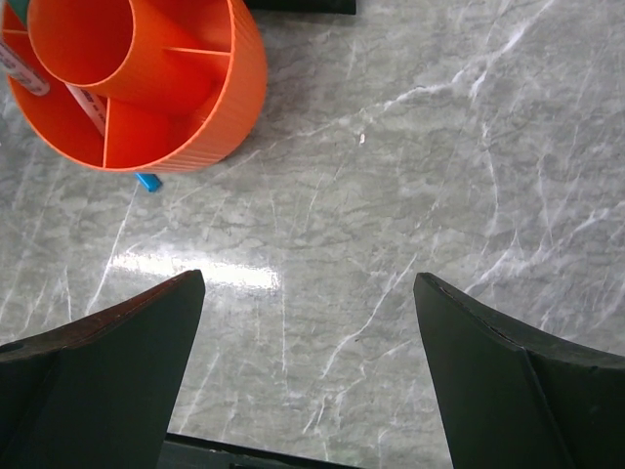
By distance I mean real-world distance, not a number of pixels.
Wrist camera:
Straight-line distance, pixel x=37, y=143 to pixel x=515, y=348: 40.8 centimetres.
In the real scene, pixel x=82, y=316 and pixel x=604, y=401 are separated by 40.5 centimetres, point to point.
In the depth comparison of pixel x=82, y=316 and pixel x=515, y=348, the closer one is pixel x=515, y=348.
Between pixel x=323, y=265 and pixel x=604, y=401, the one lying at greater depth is pixel x=323, y=265.
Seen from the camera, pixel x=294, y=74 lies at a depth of 30.1 centimetres.
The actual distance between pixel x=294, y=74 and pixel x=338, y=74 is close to 3.5 centimetres.
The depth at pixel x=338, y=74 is 29.6 centimetres.
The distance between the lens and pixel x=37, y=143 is 34.1 centimetres.
